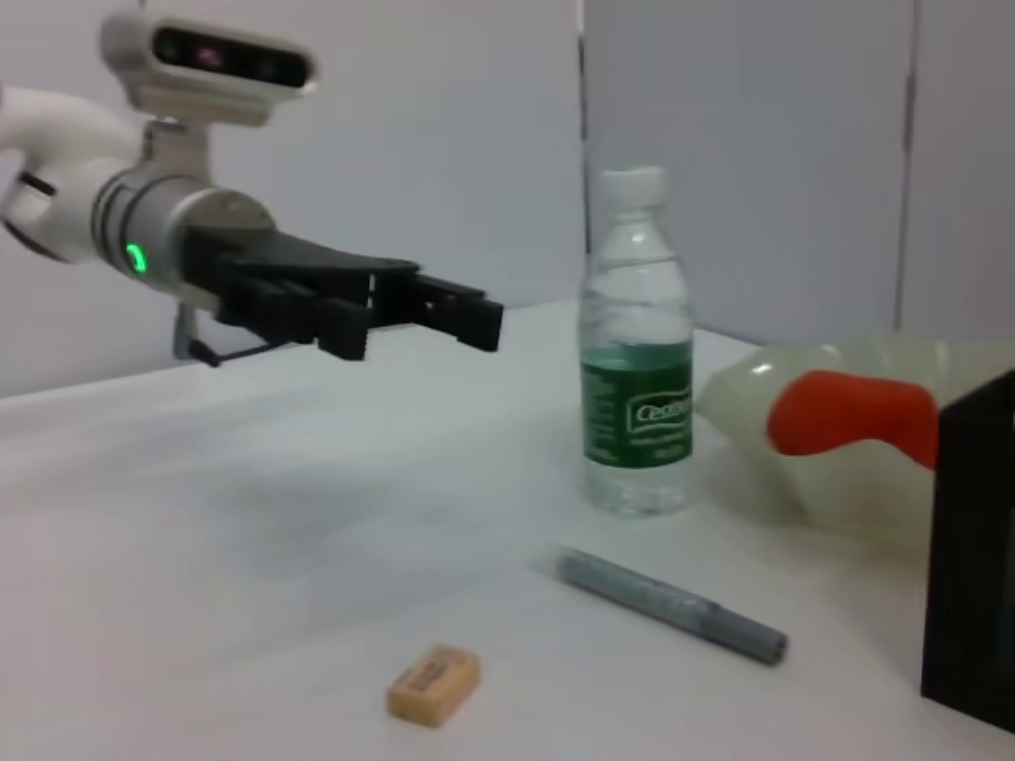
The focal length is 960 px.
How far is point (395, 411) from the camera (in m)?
0.708
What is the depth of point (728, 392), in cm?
54.2
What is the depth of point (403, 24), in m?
0.891
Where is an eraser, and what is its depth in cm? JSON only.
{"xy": [428, 693], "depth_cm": 34.9}
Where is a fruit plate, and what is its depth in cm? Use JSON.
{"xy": [861, 490], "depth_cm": 43.7}
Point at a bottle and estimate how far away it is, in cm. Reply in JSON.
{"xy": [636, 332], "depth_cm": 47.4}
